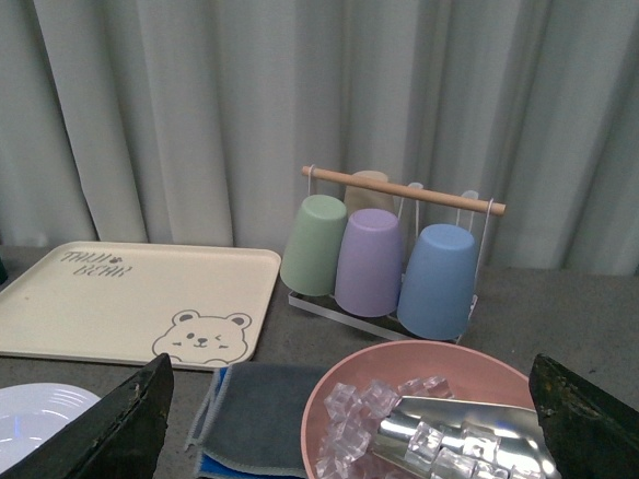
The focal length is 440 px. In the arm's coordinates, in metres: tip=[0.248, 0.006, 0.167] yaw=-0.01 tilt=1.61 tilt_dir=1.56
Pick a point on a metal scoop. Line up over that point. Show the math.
Metal scoop: pixel (438, 437)
Going straight down, the gripper lands: below the image
Error right in the image ≈ 0.083 m
Error up in the image ≈ 0.147 m
Image right, in the arm's axes = (cos(yaw), sin(yaw)) = (cos(-0.01), sin(-0.01)) = (1.000, -0.010)
Image up, in the arm's axes = (-sin(yaw), cos(yaw)) = (0.010, 1.000)
Move = error right × image right + error up × image up = 0.083 × (1.000, -0.010) + 0.147 × (0.010, 1.000) = (0.084, 0.146) m
New position = tip + move = (0.248, 0.006) + (0.084, 0.146) = (0.332, 0.152) m
Length of the move = √(0.084² + 0.146²) = 0.168 m
Lined up before moving (within 0.02 m)? 0.168 ≥ 0.02, so no
